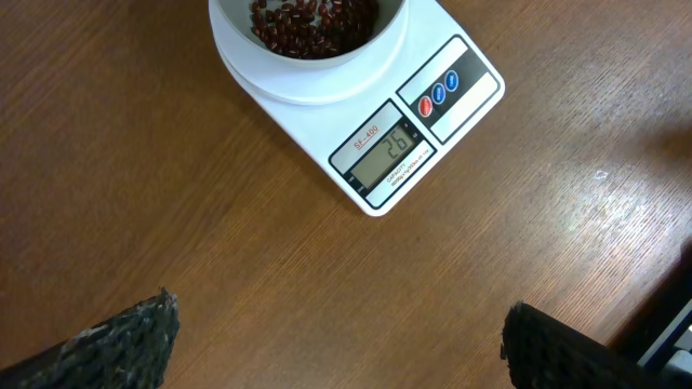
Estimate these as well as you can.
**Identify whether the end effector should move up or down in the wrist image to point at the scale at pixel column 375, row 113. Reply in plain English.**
Shift up, then it points at the scale.

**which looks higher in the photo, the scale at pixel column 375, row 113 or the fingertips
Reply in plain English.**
The scale at pixel column 375, row 113 is higher in the photo.

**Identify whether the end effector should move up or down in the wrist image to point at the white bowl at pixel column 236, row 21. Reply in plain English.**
Shift up, then it points at the white bowl.

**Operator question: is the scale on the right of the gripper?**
yes

